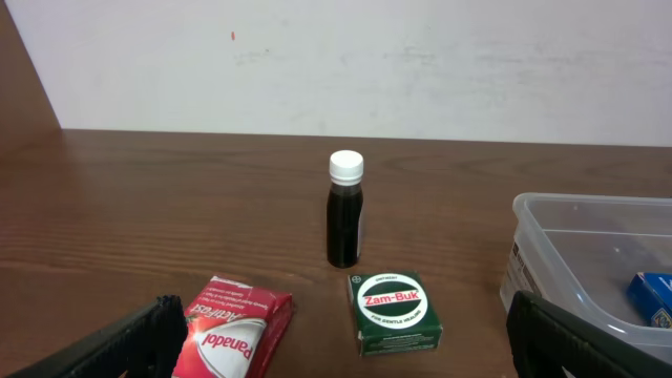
Compare point (232, 231) with point (380, 165): which one is closer to the camera? Answer: point (232, 231)
Has point (116, 181) got more than 83 cm of space between it and the camera? Answer: nope
camera to point (298, 210) distance pls
Give it in centimetres. Leave out the unit. Answer: 42.9
